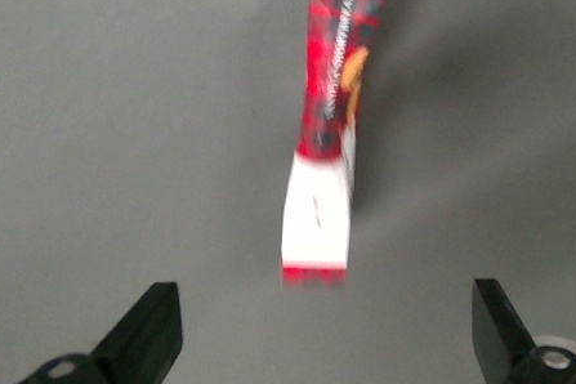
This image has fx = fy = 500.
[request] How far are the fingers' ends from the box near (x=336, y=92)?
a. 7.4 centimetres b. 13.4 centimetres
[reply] b.
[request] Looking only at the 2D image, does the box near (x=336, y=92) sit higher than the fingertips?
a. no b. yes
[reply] b.
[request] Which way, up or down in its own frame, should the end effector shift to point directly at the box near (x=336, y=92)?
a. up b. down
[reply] a.
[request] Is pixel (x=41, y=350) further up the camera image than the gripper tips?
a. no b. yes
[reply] a.
